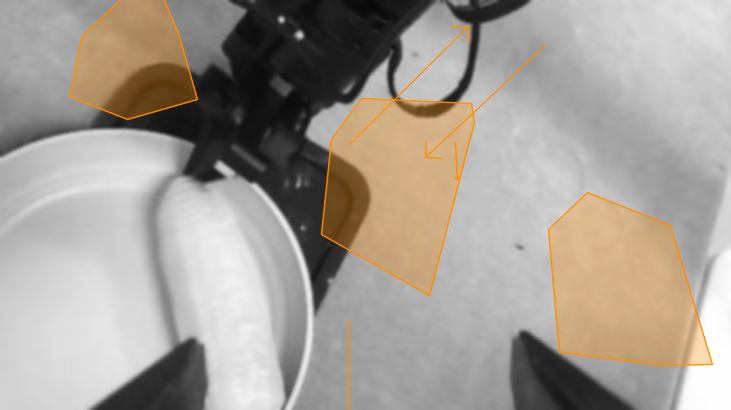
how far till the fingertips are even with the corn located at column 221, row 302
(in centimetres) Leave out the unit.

23.0

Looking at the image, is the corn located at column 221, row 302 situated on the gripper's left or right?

left

